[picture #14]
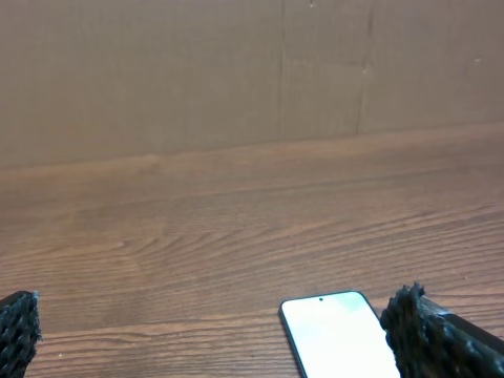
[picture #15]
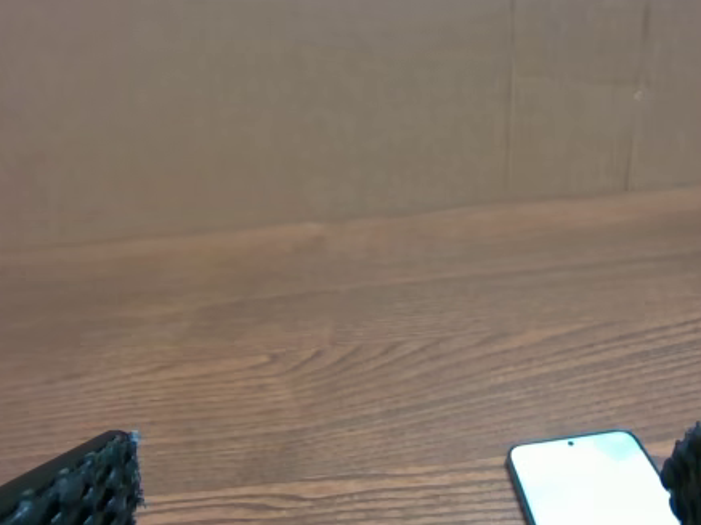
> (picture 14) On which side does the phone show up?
right
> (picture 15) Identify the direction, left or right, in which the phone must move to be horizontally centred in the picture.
left
